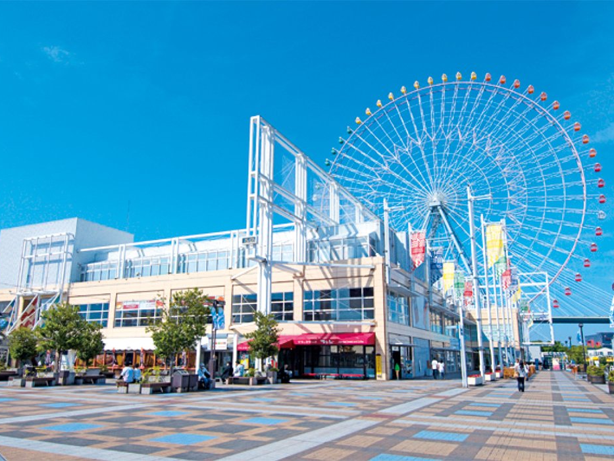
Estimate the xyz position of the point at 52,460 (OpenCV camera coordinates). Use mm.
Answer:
(-4357, 3936, 8604)

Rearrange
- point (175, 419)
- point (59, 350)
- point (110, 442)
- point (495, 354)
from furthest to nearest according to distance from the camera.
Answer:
1. point (495, 354)
2. point (59, 350)
3. point (175, 419)
4. point (110, 442)

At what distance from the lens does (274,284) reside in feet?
148

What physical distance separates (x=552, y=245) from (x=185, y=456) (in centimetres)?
4099

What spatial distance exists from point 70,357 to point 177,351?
23.1 m

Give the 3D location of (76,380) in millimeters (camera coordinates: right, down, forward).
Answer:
(-14123, 9225, 30777)

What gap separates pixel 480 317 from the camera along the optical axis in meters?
35.4

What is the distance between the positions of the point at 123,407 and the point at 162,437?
22.7 feet

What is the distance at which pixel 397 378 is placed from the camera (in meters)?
39.9

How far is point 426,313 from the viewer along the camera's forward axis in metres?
53.0

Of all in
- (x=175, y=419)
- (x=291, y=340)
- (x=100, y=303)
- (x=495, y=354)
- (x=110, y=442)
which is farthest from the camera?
(x=495, y=354)

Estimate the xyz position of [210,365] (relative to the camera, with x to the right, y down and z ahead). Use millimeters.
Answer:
(-5725, 8063, 30017)

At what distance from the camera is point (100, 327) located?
1361 inches

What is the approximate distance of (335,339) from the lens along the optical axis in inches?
1579

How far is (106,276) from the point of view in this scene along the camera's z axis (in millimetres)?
57441

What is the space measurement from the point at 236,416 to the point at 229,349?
30.5m

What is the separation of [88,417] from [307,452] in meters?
8.06

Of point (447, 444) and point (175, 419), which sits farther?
point (175, 419)

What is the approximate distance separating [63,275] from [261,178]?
3193 centimetres

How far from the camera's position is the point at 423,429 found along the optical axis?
12.7m

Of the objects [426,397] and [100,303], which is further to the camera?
[100,303]

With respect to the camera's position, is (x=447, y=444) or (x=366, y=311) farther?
(x=366, y=311)

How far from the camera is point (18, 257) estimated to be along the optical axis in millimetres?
62573
